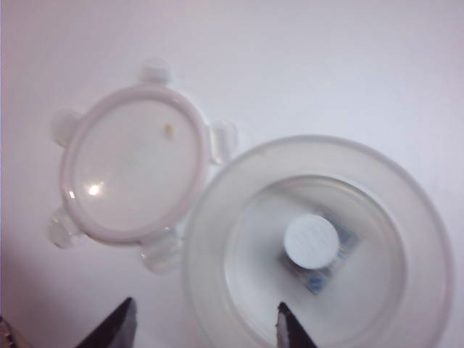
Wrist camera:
Would the bottle at (313, 247) be cut away before the middle if you cropped the photo bit by bit from its right side?

yes

In 'from the camera, the bottle at (313, 247) is on the ___ of the lid at (134, 170)', which option is correct, right or left?

right

